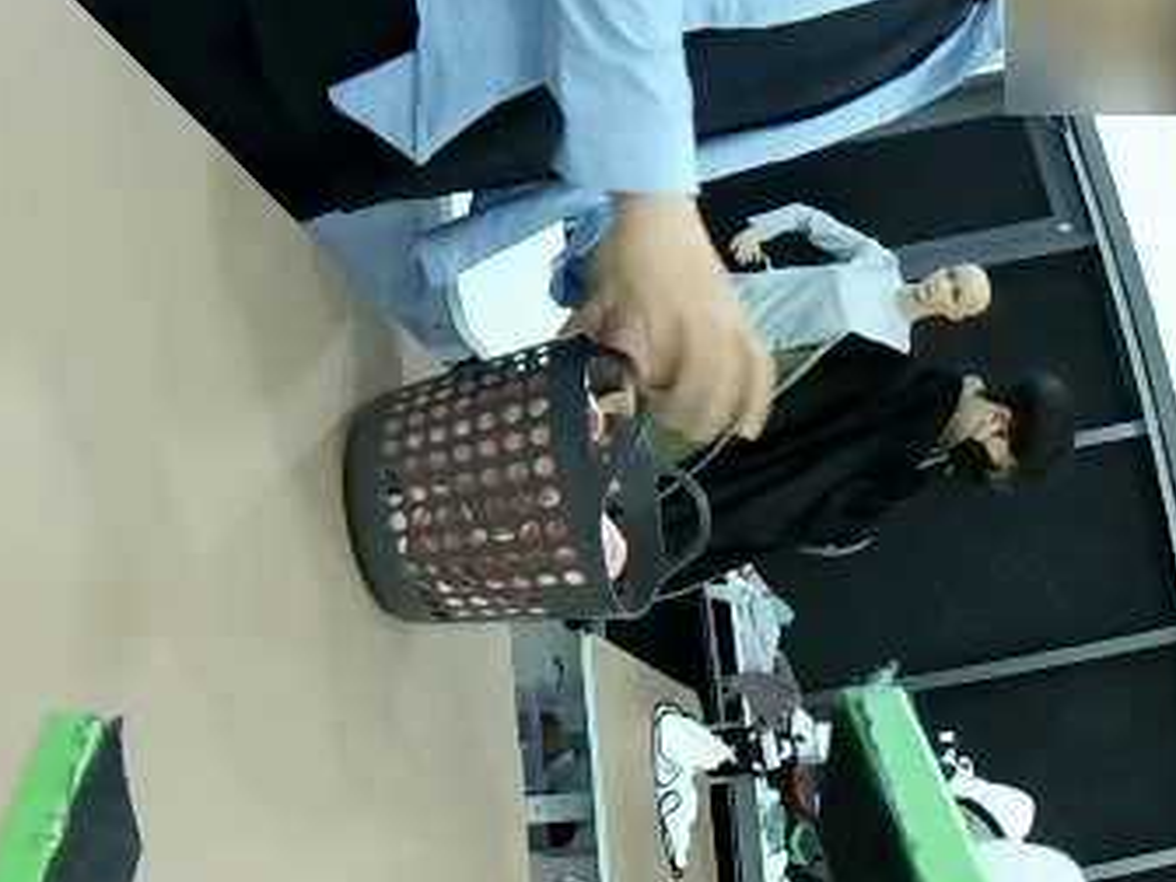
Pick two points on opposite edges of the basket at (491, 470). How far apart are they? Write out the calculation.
Physical size ≈ 20.4 cm
Edges: (521, 352), (529, 615)
Size in the image = √((529 - 521)² + (615 - 352)²) = 263 px
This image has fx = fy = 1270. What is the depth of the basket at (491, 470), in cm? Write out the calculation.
Distance from the camera = focal length × physical size / size in the image = 1270 × 20.4 / 263 = 98.5 cm
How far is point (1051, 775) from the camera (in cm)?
440.4
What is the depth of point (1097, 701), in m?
4.44
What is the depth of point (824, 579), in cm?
501.7
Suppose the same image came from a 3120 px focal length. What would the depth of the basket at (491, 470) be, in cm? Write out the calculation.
Distance from the camera = focal length × physical size / size in the image = 3120 × 20.4 / 263 = 242.0 cm
